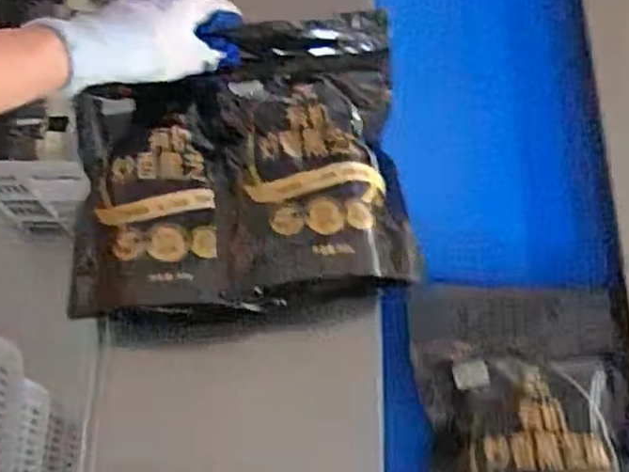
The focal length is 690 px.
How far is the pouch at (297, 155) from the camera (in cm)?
56.5
